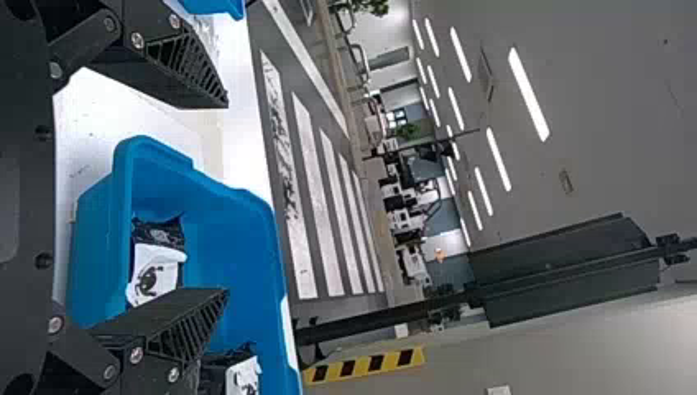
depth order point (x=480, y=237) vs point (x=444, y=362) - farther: Point (x=480, y=237)
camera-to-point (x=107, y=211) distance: 0.8 ft
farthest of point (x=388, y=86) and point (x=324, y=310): Point (x=388, y=86)
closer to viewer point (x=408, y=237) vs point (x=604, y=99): Point (x=604, y=99)
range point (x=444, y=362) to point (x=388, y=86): 22.4 ft
